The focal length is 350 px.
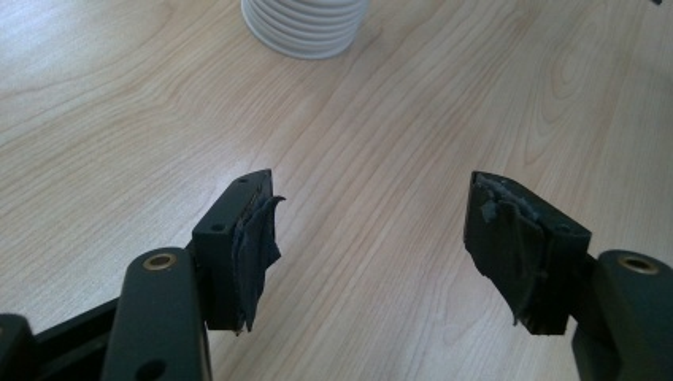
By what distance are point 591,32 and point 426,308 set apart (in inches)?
12.06

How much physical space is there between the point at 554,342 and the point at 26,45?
297 millimetres

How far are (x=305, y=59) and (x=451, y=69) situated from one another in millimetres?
102

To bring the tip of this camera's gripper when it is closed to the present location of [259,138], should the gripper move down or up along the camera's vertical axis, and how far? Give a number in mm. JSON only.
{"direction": "up", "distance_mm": 28}

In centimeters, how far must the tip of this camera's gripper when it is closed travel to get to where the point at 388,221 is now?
6.8

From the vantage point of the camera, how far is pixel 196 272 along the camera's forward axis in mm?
68

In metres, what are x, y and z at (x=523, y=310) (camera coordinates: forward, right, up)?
(0.076, 0.041, -0.027)

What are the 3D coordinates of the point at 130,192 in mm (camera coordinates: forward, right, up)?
(148, -89, -1)

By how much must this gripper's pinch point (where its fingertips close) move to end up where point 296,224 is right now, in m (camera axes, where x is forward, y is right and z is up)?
(0.051, -0.029, -0.014)

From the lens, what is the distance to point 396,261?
0.169 m

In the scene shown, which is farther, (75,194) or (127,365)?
(75,194)

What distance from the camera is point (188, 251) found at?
0.071m

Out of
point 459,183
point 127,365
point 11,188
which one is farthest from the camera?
point 459,183

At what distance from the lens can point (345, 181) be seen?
7.03 inches

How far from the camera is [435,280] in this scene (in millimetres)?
170

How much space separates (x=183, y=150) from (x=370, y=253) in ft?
0.333

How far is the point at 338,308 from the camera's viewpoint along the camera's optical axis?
0.152m

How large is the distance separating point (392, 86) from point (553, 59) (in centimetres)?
15.5

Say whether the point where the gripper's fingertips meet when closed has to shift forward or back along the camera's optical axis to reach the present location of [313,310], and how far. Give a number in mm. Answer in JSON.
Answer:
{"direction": "forward", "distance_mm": 38}

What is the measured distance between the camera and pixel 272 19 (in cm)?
18.4

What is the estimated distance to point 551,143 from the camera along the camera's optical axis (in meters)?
0.234

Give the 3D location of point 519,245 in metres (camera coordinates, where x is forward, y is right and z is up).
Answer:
(0.078, 0.042, -0.012)

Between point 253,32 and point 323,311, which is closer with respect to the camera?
point 323,311

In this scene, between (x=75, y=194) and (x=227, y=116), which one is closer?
(x=75, y=194)

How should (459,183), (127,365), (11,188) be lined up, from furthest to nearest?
(459,183) > (11,188) > (127,365)

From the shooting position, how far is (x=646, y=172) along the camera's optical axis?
0.250 meters

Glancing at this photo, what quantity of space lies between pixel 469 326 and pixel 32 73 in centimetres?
23.6
